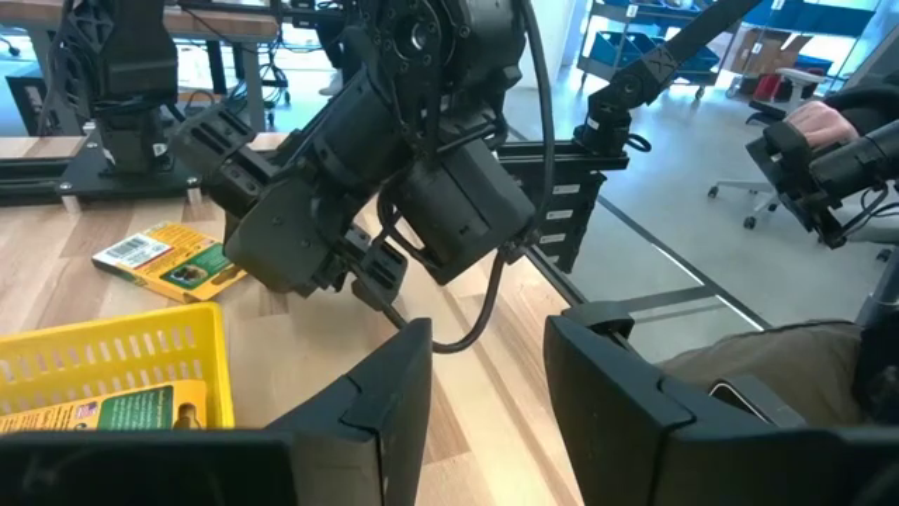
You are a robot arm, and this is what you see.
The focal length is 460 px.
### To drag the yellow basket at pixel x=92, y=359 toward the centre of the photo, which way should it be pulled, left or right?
right

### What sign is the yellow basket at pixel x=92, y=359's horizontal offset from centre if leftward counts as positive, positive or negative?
positive

